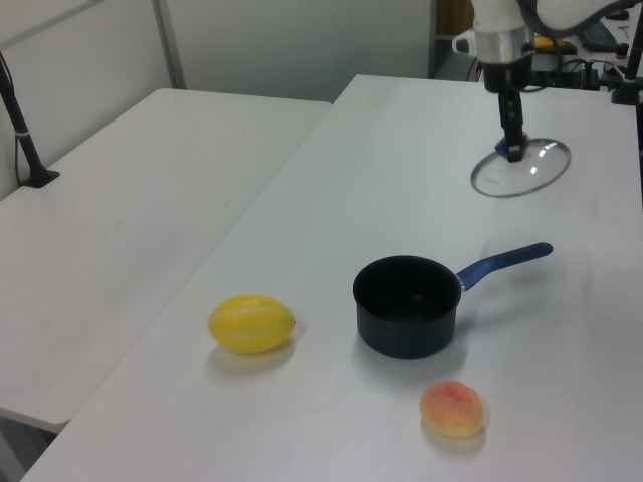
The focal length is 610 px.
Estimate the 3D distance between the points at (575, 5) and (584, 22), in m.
0.030
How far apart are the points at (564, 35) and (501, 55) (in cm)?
12.2
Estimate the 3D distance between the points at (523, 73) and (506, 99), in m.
0.046
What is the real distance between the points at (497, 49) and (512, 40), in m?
0.024
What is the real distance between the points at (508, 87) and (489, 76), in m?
0.035
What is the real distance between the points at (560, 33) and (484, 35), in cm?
13.7
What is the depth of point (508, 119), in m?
0.961
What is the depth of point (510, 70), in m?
0.946
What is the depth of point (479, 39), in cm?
93.4
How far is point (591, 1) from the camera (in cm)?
77.0
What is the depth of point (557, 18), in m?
0.788
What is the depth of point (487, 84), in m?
0.980
